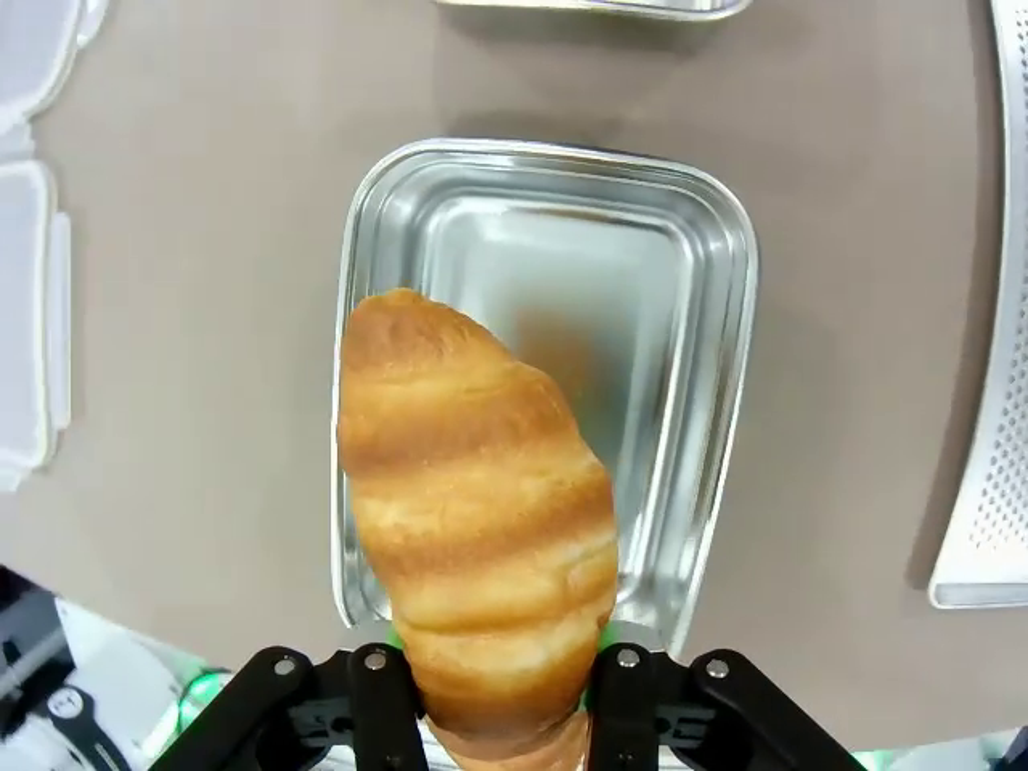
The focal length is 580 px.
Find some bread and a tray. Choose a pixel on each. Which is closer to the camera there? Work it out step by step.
Bread: at (484, 501), depth ~ 9.5 cm
Tray: at (607, 264), depth ~ 21.3 cm
Compare the depths: 9.5 < 21.3
Answer: bread
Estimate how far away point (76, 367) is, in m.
0.269
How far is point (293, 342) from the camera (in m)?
0.244
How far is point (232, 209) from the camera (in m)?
0.233
